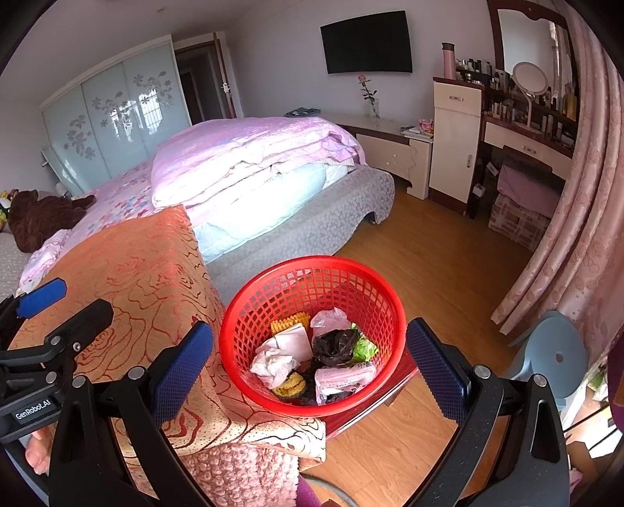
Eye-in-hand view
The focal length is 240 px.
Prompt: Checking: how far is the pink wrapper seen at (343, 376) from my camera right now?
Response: 250 mm

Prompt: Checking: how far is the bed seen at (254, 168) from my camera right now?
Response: 807 mm

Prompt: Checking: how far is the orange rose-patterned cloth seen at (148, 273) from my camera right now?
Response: 275 mm

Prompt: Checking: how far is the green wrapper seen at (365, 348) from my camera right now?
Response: 292 mm

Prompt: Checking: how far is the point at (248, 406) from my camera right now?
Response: 204 mm

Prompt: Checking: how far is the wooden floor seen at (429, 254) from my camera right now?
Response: 1051 mm

